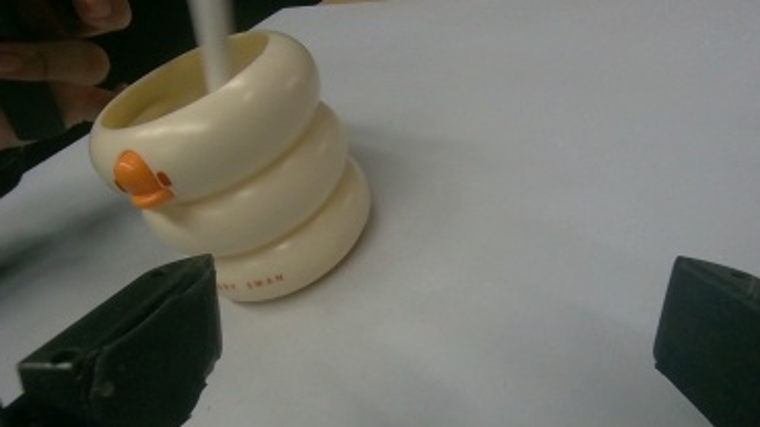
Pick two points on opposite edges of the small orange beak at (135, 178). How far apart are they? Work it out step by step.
Physical span ≈ 1.9 cm
Edge pixels: (120, 161), (158, 204)
Span in the image = √((158 − 120)² + (204 − 161)²) = 57 px
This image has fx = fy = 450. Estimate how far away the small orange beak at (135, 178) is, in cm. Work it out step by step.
Depth = focal length × physical span / span in the image = 450 × 1.9 / 57 = 15.0 cm
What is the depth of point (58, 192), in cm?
41.3
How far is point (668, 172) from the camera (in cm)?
19.7
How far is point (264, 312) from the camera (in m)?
0.219
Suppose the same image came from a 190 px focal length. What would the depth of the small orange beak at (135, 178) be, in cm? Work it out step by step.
Depth = focal length × physical span / span in the image = 190 × 1.9 / 57 = 6.3 cm
